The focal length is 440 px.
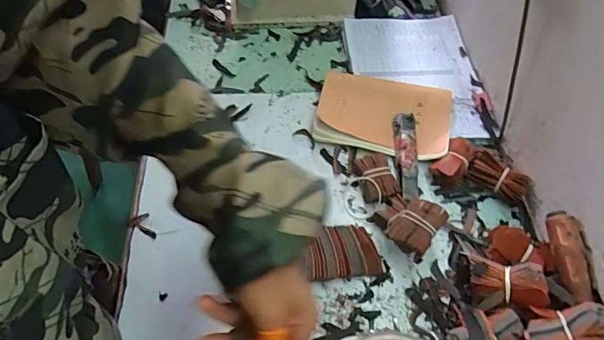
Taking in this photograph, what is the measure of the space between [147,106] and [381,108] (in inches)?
16.89

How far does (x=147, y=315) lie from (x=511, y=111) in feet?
1.89

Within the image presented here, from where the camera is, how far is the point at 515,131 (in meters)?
0.65

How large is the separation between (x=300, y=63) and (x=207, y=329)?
0.47 m

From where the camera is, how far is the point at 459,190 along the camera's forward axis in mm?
631

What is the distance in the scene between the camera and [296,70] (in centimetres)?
77.0

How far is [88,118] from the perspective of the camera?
0.37 metres

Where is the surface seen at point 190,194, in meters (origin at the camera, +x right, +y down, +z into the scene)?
(-0.087, 0.019, 0.346)

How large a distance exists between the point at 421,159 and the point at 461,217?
102 millimetres

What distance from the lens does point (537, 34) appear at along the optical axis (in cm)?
59.3

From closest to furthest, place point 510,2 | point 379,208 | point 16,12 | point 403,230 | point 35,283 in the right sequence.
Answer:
point 16,12 → point 35,283 → point 403,230 → point 379,208 → point 510,2

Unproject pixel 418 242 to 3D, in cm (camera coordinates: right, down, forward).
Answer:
(14.0, 8.6, 53.2)

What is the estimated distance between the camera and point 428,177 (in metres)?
0.64

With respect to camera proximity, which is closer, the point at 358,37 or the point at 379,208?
the point at 379,208

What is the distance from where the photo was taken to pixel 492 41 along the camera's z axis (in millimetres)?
819

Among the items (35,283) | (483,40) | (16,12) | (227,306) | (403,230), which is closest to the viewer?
(16,12)

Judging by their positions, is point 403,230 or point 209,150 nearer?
point 209,150

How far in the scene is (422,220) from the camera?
1.776 feet

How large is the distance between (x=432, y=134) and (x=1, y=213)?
559 mm

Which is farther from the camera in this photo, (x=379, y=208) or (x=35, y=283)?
(x=379, y=208)

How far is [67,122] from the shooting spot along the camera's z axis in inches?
15.31

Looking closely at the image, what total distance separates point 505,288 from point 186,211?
14.21 inches

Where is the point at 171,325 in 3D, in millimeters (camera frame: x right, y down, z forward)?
(-153, 182, 520)
